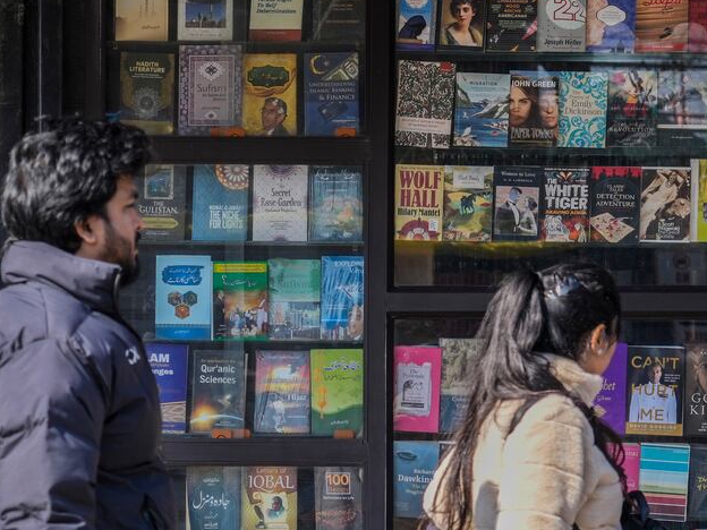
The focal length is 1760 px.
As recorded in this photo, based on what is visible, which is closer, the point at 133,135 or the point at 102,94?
the point at 133,135

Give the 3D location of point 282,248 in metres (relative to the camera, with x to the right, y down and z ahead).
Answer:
(-0.23, -0.05, 5.64)

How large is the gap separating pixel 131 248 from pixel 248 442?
7.28 feet

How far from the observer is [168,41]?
18.4 feet

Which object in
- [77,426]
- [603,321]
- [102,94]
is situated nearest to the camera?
[77,426]

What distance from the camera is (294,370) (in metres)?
5.61

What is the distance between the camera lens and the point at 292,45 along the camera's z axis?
18.6 feet

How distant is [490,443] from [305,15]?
2305 mm

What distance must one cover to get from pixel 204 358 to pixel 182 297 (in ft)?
0.68

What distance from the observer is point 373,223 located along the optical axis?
18.4 feet

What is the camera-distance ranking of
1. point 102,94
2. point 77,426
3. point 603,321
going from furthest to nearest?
point 102,94 → point 603,321 → point 77,426

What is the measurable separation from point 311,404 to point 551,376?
1.91m

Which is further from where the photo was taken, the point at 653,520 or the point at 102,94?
the point at 102,94

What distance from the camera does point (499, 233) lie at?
5760 millimetres

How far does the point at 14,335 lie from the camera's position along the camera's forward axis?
10.4 ft

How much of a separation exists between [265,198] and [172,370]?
0.63 m

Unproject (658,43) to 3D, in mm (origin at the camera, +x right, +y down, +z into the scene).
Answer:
(974, -709, 5884)

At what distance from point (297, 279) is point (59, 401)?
2.63 metres

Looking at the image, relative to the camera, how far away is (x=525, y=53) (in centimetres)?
583

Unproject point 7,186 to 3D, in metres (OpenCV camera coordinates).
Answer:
(-0.67, -0.15, 3.37)

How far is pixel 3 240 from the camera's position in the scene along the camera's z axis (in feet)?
17.5

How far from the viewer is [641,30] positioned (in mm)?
5872

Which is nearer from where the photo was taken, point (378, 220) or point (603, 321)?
point (603, 321)
